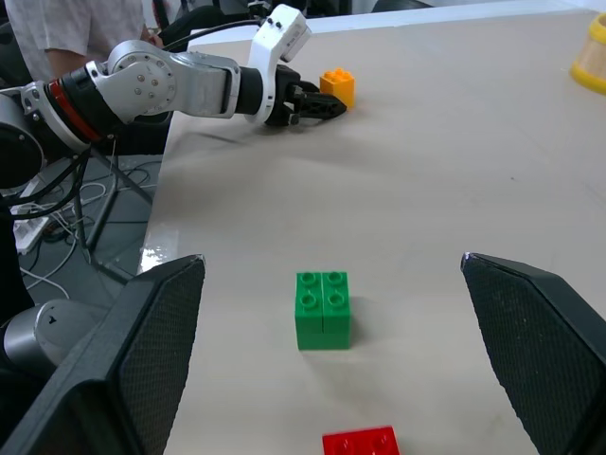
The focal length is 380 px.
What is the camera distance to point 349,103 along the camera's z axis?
0.46 metres

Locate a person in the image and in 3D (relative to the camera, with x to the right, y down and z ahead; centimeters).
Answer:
(77, 27), at (-53.5, -48.4, 89.8)

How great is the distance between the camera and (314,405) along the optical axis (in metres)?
0.20

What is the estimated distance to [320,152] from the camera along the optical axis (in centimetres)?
38.4

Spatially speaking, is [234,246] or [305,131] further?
[305,131]

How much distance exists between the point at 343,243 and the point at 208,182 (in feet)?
0.50

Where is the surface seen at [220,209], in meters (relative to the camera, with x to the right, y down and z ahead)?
(-0.067, -0.016, 0.326)

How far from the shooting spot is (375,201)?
31.9 cm

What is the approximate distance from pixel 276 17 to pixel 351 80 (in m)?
0.11

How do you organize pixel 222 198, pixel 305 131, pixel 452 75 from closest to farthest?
pixel 222 198 → pixel 305 131 → pixel 452 75

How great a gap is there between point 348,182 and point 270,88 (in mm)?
131

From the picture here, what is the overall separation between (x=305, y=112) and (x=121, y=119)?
0.19 metres

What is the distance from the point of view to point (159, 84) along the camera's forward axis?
12.94 inches

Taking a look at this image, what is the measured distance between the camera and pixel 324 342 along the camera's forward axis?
215 millimetres

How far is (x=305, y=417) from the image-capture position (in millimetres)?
192

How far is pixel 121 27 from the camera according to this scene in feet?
3.42

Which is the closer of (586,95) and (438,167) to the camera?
(438,167)

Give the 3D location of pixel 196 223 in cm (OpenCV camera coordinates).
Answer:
(-8.5, -0.4, 31.4)
